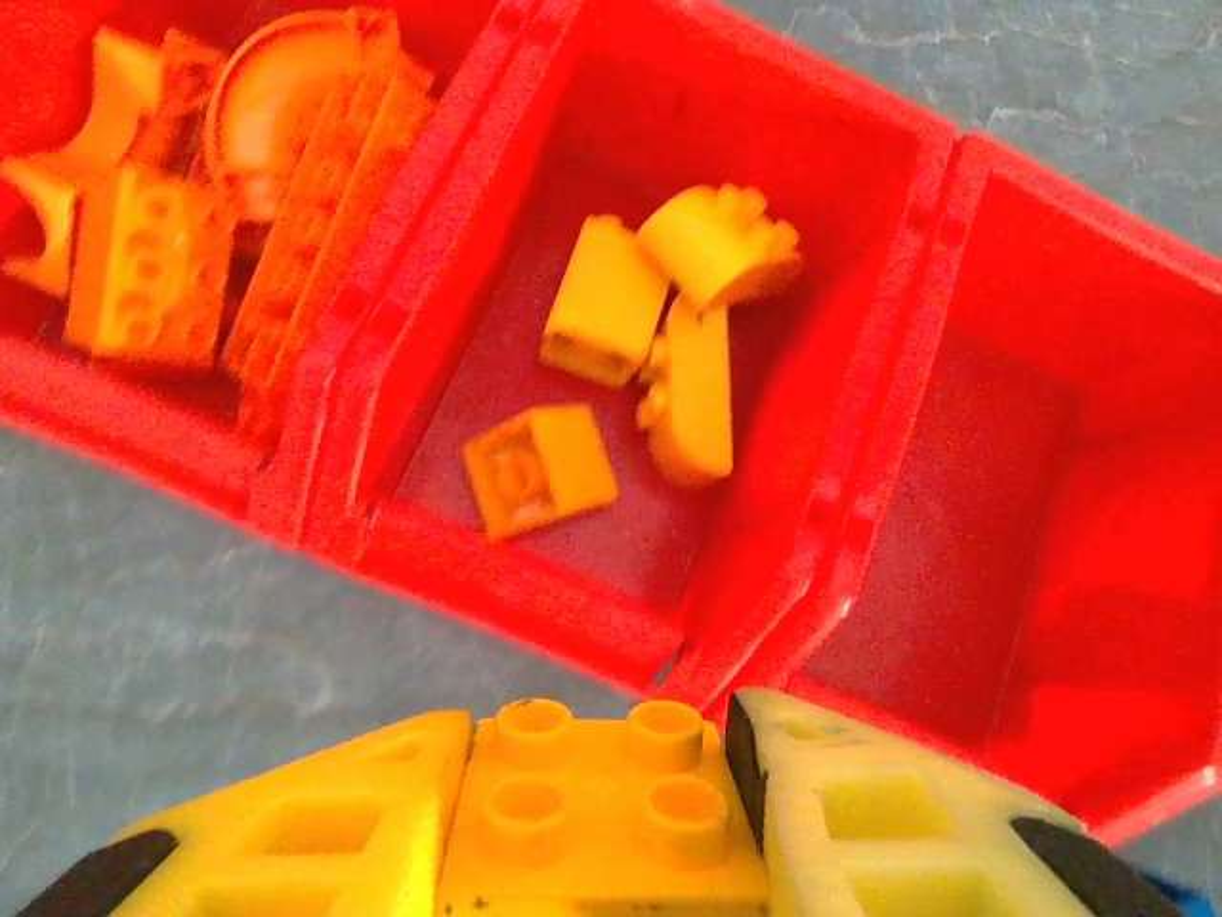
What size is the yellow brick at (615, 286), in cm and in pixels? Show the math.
Real span ≈ 4.8 cm
Edges: (583, 375), (634, 237)
Span in pixels = √((634 - 583)² + (375 - 237)²) = 147 px
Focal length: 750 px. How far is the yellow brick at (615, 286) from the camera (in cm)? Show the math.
Distance = focal length × real span / span in pixels = 750 × 4.8 / 147 = 24.5 cm
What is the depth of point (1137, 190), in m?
0.318
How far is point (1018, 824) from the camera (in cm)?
6.1
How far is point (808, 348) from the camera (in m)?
0.228
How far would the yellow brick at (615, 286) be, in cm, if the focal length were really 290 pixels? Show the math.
Distance = focal length × real span / span in pixels = 290 × 4.8 / 147 = 9.5 cm
